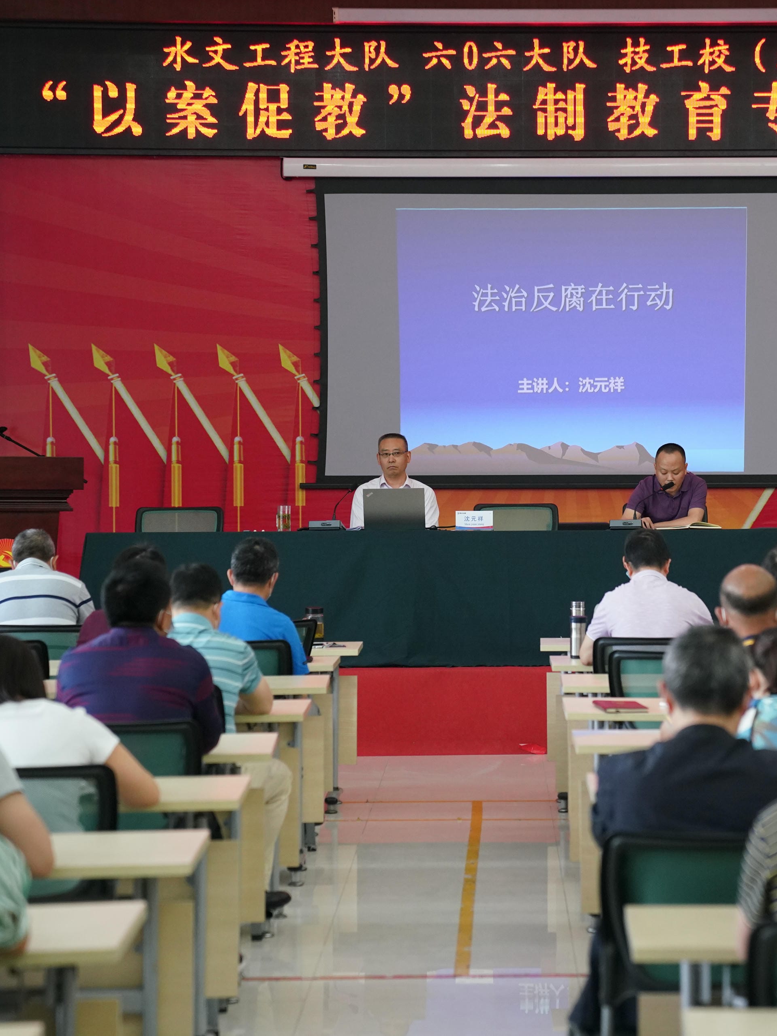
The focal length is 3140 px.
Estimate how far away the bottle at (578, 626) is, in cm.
1342.0
